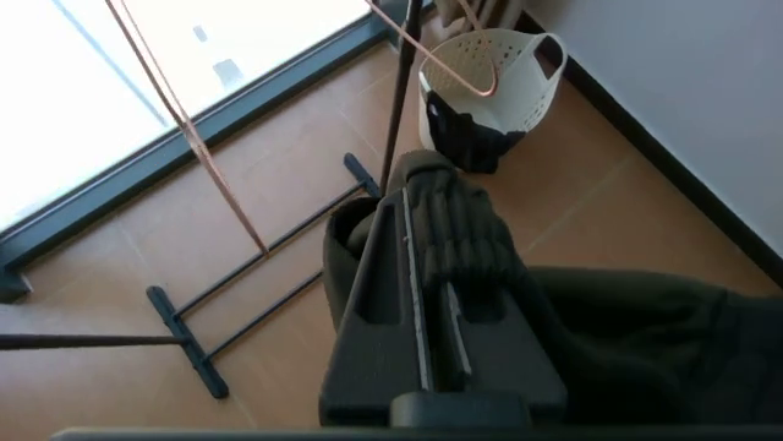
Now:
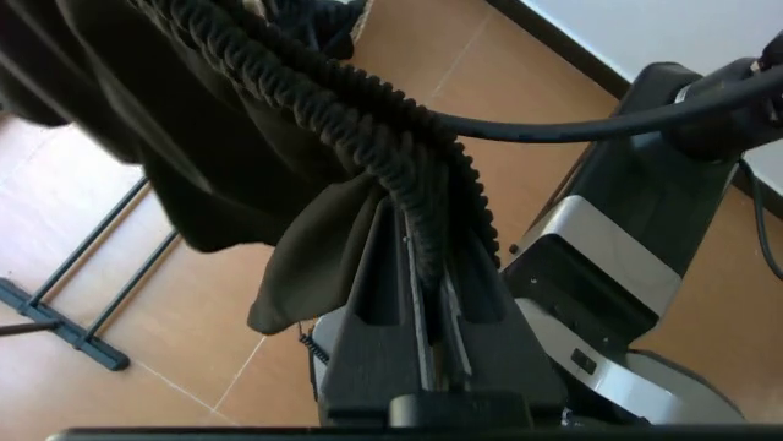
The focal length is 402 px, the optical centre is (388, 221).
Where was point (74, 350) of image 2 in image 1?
[192, 369]
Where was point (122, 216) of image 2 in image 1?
[262, 262]
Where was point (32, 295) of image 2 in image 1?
[176, 310]
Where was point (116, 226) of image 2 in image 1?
[254, 269]
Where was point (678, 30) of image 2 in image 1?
out of view
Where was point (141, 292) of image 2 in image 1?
[256, 333]
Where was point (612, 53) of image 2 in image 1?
[764, 224]
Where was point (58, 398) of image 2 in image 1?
[166, 406]
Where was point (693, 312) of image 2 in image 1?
out of view
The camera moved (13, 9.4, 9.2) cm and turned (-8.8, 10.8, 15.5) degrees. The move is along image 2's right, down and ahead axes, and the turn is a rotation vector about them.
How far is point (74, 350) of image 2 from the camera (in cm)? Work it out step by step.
Same point in image 1: (192, 369)
Lens distortion: small
With the camera's turn undone = (192, 369) rotated by (8.8, -10.8, -15.5) degrees = (146, 373)
Parallax in x = 146 − 74 = 72 px
Pixels from centre = 146 − 388 = -242 px
Depth = (focal length × move right − pixels from centre × move ahead) ÷ parallax = (402 × 13 − (-242) × 9.2) ÷ 72 = (5226 − (-2226.4)) ÷ 72 = 7452.4 ÷ 72 = 103.5 cm
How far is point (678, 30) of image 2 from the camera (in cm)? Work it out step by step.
Same point in image 1: out of view, so can't triangulate
Estimated depth ≈ 126.3 cm
